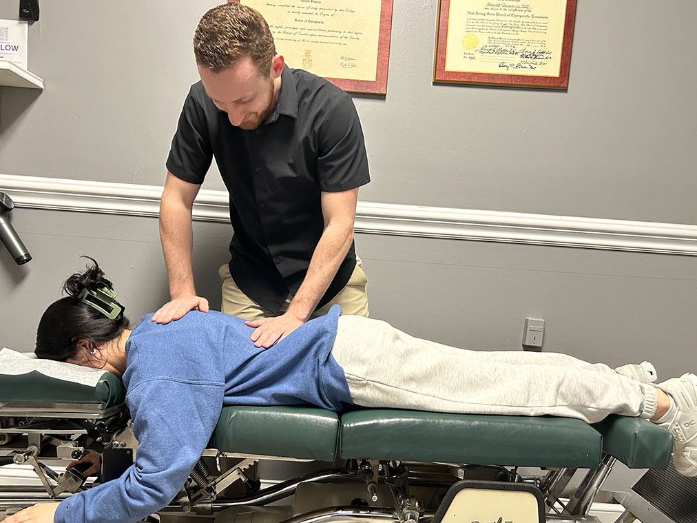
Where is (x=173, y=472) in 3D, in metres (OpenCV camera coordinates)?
(-0.32, 0.38, 1.02)

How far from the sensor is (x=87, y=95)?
67.6 inches

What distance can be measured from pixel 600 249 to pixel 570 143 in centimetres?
35

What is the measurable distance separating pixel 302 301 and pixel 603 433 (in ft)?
2.44

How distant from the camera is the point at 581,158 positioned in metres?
1.83

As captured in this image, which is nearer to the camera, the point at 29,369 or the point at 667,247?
the point at 29,369

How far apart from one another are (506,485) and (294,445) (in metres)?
0.45

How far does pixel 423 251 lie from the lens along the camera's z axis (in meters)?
1.82

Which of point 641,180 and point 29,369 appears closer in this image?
point 29,369

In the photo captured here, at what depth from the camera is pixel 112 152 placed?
1.74 metres

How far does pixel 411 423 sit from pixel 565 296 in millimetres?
952

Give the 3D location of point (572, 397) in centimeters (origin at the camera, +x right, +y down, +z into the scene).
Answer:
(47, 28, 120)

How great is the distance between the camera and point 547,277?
185 centimetres

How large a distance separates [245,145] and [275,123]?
103mm

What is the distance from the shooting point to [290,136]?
148 centimetres

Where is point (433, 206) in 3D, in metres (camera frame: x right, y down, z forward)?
(0.27, -0.18, 1.82)

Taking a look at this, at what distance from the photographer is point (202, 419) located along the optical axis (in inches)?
42.7

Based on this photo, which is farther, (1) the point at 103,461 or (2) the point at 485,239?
(2) the point at 485,239

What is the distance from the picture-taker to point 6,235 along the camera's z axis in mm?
1651

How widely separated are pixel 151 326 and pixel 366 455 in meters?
0.53

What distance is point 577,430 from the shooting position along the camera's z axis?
1.15 meters
